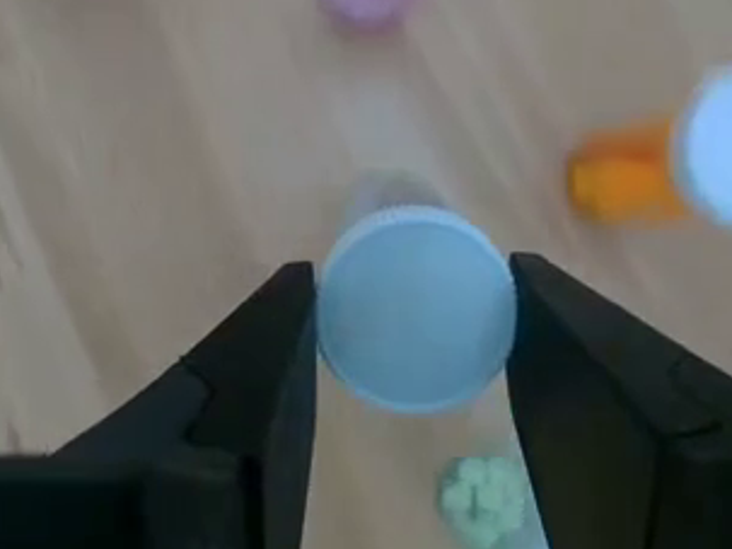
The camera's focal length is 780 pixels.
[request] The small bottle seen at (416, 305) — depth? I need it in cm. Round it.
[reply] From the lens, the small bottle seen at (416, 305) is about 10 cm away.
